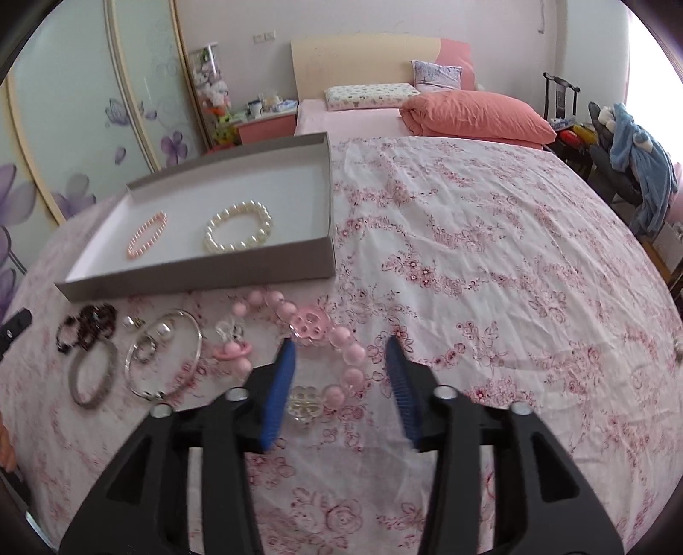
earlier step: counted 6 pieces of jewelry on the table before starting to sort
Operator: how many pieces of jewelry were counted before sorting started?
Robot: 6 pieces
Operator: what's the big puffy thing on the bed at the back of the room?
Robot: a folded pink quilt
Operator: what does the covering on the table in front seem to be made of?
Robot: fabric
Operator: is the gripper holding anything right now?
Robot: no, the gripper is open and there's nothing between its jaws.
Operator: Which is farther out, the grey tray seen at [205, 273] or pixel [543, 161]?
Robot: pixel [543, 161]
